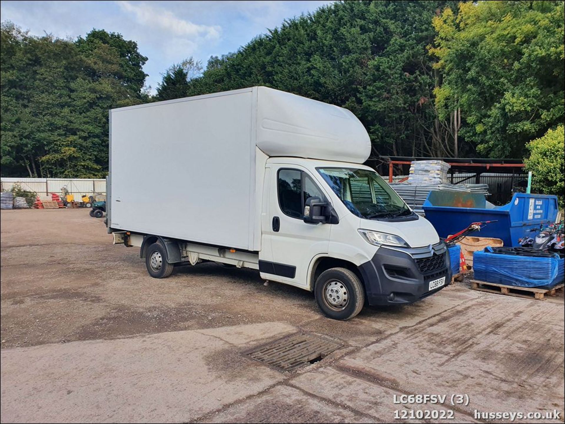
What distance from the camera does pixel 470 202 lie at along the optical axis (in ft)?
32.1

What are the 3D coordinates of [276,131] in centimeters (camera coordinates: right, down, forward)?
(-10, -124, 638)

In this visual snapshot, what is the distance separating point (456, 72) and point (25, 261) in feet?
68.2

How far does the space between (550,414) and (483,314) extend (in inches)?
119

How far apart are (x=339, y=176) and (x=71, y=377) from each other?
4314mm

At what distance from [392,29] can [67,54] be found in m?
27.8

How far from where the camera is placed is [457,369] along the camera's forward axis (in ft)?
14.4

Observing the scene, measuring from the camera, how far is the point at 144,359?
14.9ft

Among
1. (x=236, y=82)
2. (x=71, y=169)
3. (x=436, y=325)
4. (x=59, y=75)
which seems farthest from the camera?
(x=236, y=82)

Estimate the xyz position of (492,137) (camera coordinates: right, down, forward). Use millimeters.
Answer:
(9490, -3365, 18672)

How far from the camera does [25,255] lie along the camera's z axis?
2686mm

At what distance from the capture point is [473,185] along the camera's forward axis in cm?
1374

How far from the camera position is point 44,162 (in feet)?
40.2

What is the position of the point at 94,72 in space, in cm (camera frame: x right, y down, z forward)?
(-1047, -779, 2302)

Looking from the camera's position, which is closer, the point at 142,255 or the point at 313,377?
the point at 313,377

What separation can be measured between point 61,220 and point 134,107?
15498 millimetres

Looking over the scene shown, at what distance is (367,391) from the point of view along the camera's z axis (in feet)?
12.8

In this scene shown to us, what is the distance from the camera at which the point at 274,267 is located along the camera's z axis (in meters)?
6.57

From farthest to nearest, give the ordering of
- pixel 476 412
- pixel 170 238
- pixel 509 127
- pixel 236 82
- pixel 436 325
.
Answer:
pixel 236 82 > pixel 509 127 > pixel 170 238 > pixel 436 325 > pixel 476 412

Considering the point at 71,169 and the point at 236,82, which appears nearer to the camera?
the point at 71,169

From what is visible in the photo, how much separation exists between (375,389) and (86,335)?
11.7ft

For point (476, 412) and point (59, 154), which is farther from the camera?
point (59, 154)

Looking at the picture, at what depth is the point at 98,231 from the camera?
17312 mm
